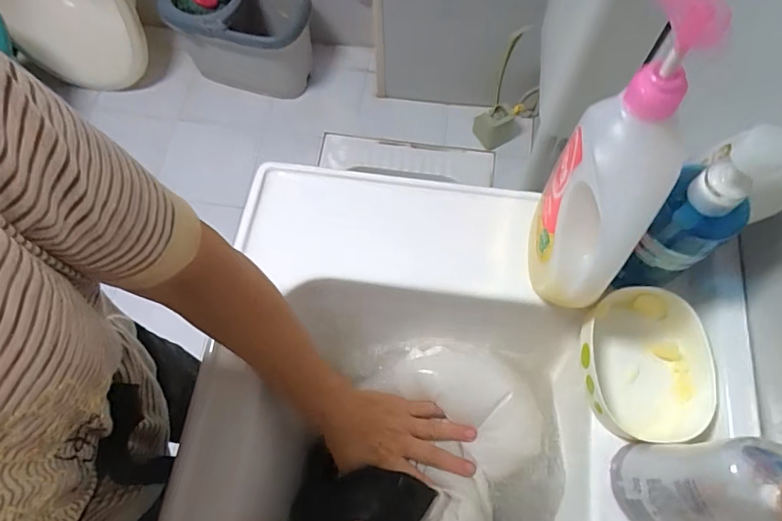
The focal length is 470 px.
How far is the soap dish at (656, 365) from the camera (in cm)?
43.8
